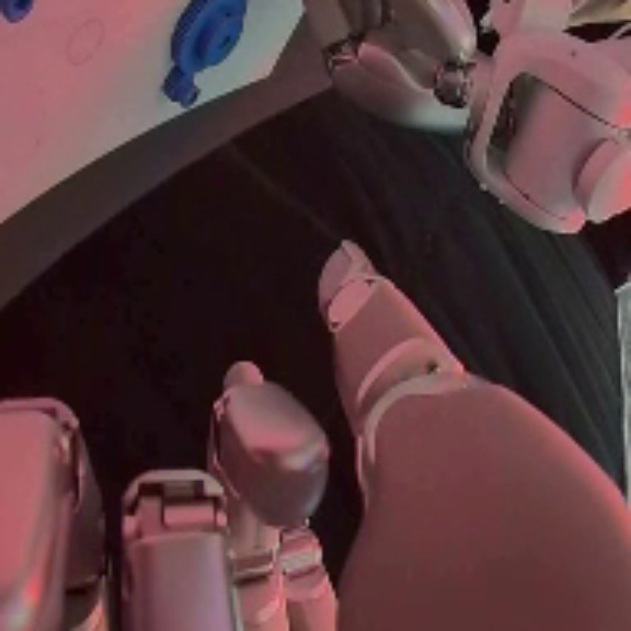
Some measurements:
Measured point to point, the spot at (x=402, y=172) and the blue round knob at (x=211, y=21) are 121.9 cm apart.
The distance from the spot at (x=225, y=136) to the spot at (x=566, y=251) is 235.1 cm.
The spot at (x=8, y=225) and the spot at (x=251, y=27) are 22.1 cm apart.
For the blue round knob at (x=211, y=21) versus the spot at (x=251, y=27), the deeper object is the spot at (x=251, y=27).
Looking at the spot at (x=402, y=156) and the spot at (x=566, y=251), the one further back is the spot at (x=566, y=251).
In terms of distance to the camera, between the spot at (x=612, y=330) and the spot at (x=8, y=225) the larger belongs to the spot at (x=612, y=330).
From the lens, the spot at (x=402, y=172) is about 142.4 cm away.
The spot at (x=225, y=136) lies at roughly 49.5 cm from the camera.
